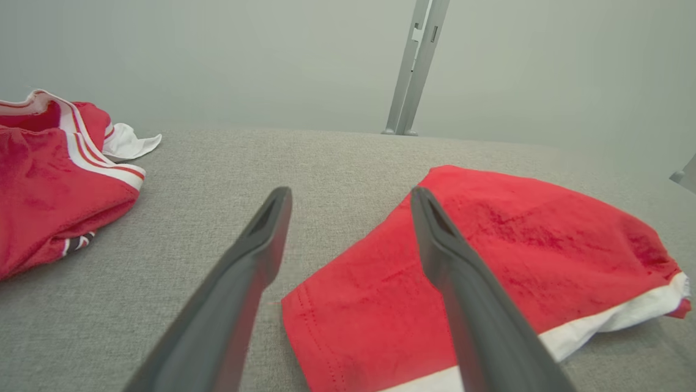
What depth does the camera see the surface at [472, 357] at?
(A) 6.3cm
(B) 9.1cm
(C) 4.4cm
=> A
What depth does the camera see the surface at [48, 78] at?
(A) 118.1cm
(B) 26.5cm
(C) 55.9cm
=> C
What depth does the camera see the surface at [562, 159] at?
(A) 94.9cm
(B) 49.2cm
=> B
What depth does the camera see the surface at [477, 348] at?
(A) 1.6cm
(B) 6.2cm
(C) 3.2cm
=> B
What depth does the camera see the surface at [88, 360] at?
(A) 15.5cm
(B) 4.3cm
(C) 6.6cm
(D) 10.1cm
=> A
